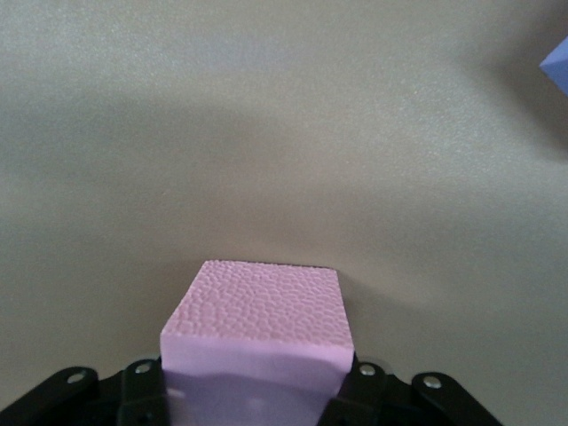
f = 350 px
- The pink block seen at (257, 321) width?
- 5.9 cm
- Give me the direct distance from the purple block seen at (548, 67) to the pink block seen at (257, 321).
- 14.5 cm
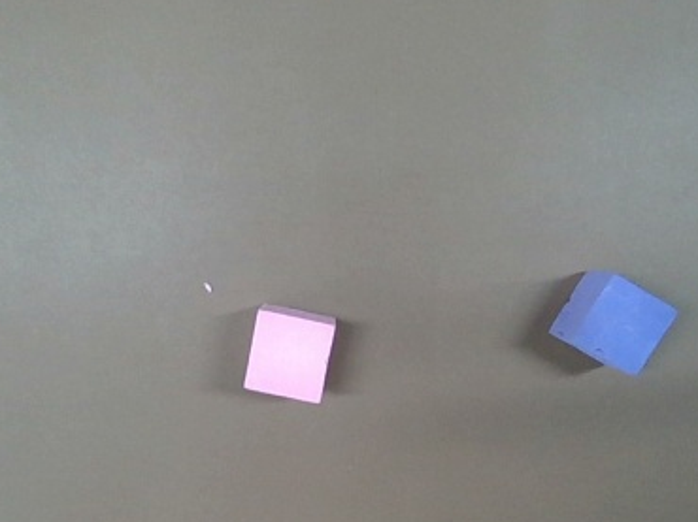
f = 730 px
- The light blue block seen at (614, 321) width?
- 7.3 cm
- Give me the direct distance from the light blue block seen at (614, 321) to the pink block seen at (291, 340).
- 24.6 cm
